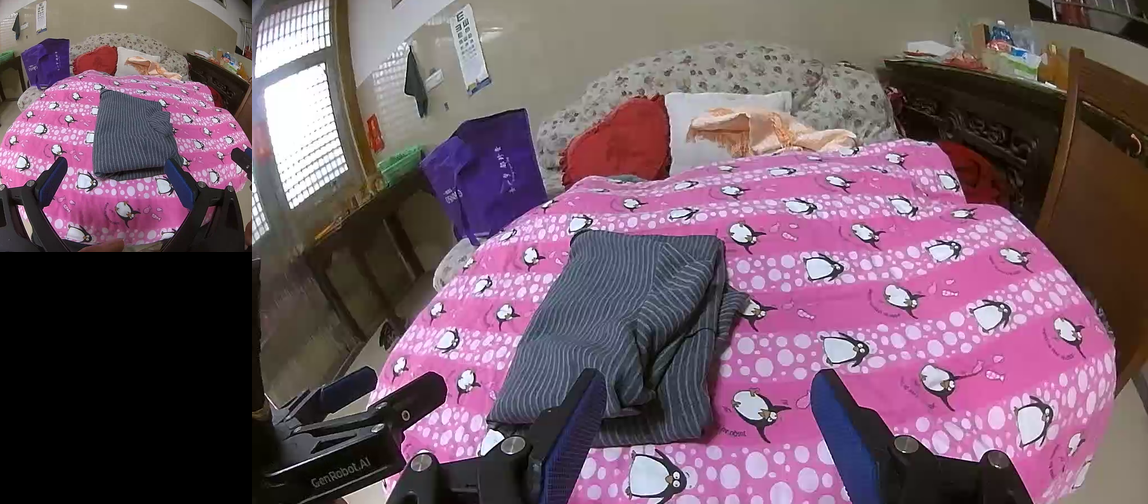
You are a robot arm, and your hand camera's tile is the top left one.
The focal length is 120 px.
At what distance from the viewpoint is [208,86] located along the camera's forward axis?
0.769 meters

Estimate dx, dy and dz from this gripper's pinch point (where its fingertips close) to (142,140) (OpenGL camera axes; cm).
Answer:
(4.8, 0.3, -13.9)

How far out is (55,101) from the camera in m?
0.448

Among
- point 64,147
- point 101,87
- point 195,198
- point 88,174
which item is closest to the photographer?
point 195,198

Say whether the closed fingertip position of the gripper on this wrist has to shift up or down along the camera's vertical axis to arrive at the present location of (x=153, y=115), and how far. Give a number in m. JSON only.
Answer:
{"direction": "up", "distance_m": 0.069}

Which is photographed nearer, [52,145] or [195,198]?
[195,198]

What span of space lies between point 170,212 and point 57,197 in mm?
255

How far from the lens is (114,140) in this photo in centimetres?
28.0

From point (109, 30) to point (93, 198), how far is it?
1543 mm

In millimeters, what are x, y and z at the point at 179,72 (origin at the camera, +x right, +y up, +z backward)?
(579, 569, -1082)

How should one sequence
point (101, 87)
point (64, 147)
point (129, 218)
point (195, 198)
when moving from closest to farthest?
1. point (195, 198)
2. point (129, 218)
3. point (64, 147)
4. point (101, 87)

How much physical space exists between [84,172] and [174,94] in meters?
0.544

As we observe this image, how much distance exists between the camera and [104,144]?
0.898 ft

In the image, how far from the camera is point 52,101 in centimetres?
44.8

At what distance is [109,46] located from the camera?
0.921m

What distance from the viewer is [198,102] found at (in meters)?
0.572

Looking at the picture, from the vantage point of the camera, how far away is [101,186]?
244 millimetres

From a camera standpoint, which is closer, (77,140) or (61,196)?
(61,196)

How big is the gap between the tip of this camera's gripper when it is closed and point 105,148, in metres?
0.140

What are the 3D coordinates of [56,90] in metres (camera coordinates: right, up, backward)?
(-0.332, 0.175, -0.487)

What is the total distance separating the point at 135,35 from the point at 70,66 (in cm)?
71.5

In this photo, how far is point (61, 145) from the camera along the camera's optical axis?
311 millimetres

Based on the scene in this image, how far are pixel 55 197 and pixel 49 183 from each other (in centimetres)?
20.0

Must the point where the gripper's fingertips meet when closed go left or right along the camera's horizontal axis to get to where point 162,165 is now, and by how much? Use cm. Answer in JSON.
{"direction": "right", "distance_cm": 9.1}

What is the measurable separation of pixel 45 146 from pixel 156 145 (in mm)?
309

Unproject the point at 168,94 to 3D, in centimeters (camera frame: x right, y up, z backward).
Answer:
(21.3, 15.5, -55.2)

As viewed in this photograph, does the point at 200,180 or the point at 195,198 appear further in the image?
the point at 200,180
